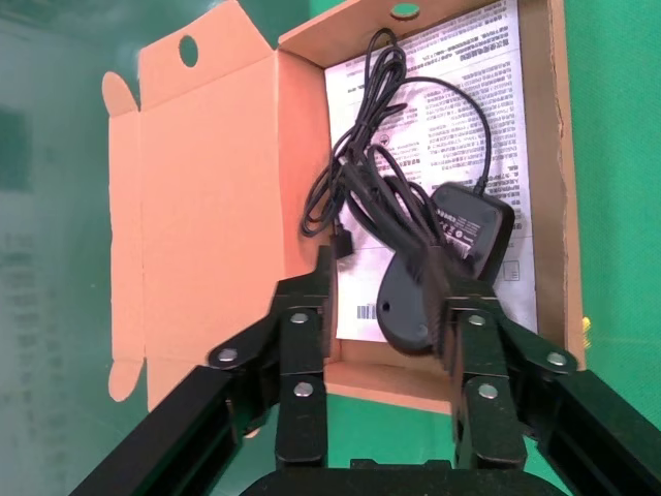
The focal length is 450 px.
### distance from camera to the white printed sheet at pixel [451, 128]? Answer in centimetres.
Estimated at 25.7 cm.

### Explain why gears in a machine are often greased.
Grease reduces friction and wear between the gear teeth as they turn.

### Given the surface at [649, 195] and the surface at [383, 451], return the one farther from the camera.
The surface at [383, 451] sits farther back.

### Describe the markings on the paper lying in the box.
Rows of dark printed text

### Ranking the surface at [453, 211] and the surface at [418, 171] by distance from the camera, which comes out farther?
Looks like the surface at [418, 171].

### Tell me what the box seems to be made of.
It seems to be made of thin brown cardboard.

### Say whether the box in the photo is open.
Yes, it's open.

